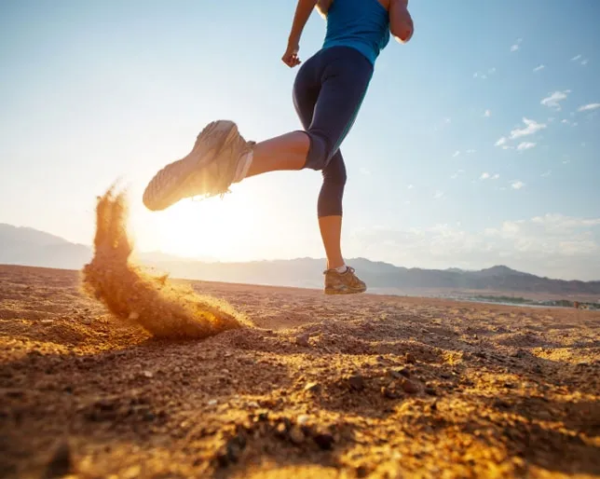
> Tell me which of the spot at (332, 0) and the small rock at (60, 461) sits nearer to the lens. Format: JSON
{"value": "small rock at (60, 461)"}
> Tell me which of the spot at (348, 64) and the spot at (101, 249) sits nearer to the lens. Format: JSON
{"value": "spot at (101, 249)"}
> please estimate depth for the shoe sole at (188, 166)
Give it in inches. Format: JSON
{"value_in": 30.0}
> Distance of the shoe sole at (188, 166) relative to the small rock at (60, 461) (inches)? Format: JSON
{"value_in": 19.9}
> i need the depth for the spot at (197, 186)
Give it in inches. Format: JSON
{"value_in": 30.6}
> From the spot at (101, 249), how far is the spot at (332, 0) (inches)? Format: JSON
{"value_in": 33.8}
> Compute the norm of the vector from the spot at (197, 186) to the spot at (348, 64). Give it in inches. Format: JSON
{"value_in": 18.6}
